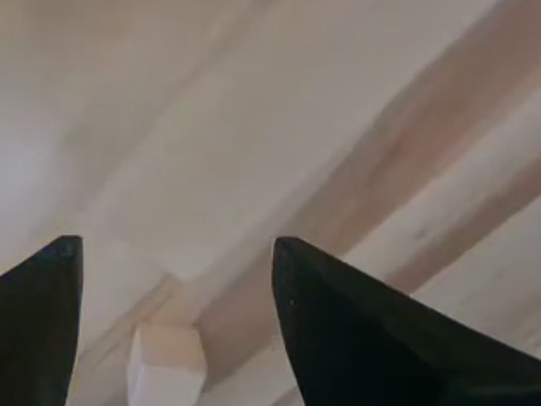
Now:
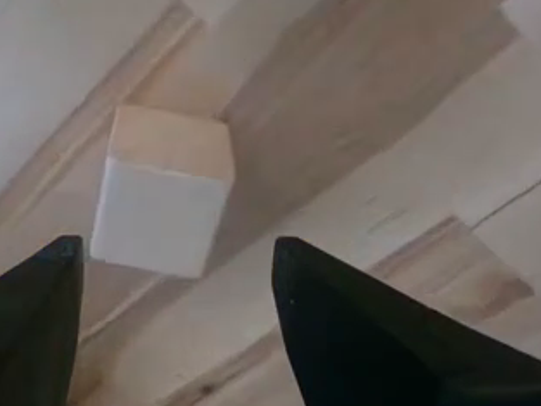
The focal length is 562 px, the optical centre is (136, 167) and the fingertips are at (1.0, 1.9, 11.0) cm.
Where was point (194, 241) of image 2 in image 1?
[186, 402]
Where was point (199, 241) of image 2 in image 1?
[189, 402]
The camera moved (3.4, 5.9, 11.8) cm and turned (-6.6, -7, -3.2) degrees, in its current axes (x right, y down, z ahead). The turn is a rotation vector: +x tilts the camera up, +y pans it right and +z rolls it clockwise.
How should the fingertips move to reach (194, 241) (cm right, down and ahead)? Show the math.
In image 1: (186, 402)
Lens distortion: small
Corrected for the turn = (186, 402) rotated by (6.6, 7, 3.2) degrees = (242, 337)
Parallax in y = 337 − 241 = 96 px
Pixels from centre = 337 − 167 = 170 px
Depth = (focal length × move down − pixels from centre × move ahead) / parallax = (562 × 5.9 − 170 × 11.8) / 96 = (3315.8 − 2006) / 96 = 1309.8 / 96 = 13.6 cm
Right of the camera = (x − centre x) × depth / focal length = (194 − 136) × 13.6 / 562 = 1.4 cm
Down from the camera = (y − centre y) × depth / focal length = (241 − 167) × 13.6 / 562 = 1.8 cm
From the fingertips = (right, down, depth) − fingertips = (1.4, 1.8, 13.6) − (1.0, 1.9, 11.0) = (0.4, -0.1, 2.6) cm
Would the fingertips close on that exact spot? no
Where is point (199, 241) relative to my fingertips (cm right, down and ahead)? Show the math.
In image 1: (189, 402)
Lens distortion: small
Corrected for the turn = (189, 402) rotated by (6.6, 7, 3.2) degrees = (245, 337)
Parallax in y = 337 − 241 = 96 px
Pixels from centre = 337 − 167 = 170 px
Depth = (focal length × move down − pixels from centre × move ahead) / parallax = (562 × 5.9 − 170 × 11.8) / 96 = (3315.8 − 2006) / 96 = 1309.8 / 96 = 13.6 cm
Right of the camera = (x − centre x) × depth / focal length = (199 − 136) × 13.6 / 562 = 1.5 cm
Down from the camera = (y − centre y) × depth / focal length = (241 − 167) × 13.6 / 562 = 1.8 cm
From the fingertips = (right, down, depth) − fingertips = (1.5, 1.8, 13.6) − (1.0, 1.9, 11.0) = (0.5, -0.1, 2.6) cm
Would the fingertips close on that exact spot? no
